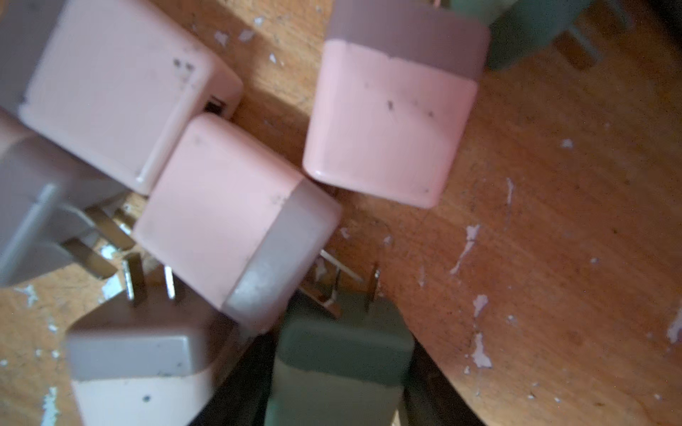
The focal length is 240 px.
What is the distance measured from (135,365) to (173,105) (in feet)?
0.230

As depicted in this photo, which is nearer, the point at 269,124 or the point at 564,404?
the point at 269,124

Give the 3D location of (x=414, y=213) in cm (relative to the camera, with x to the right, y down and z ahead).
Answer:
(3.1, 0.2, 9.1)

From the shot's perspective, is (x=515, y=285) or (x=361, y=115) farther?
(x=515, y=285)

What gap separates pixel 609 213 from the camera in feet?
0.310

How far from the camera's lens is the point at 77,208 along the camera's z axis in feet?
0.233

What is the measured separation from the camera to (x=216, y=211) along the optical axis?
2.47 inches

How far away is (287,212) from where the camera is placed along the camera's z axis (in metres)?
0.062

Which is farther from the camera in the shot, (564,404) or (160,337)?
(564,404)

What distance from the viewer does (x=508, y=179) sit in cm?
9.1

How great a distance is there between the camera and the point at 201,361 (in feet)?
0.235

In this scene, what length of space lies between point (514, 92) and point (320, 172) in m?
0.078

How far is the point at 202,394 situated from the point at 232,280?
38mm

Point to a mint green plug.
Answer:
(343, 354)

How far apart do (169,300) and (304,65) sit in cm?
8.7

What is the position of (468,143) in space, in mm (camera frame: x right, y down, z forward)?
(50, -22, 88)

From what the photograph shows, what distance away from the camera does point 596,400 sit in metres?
0.108

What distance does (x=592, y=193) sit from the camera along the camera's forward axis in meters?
0.093
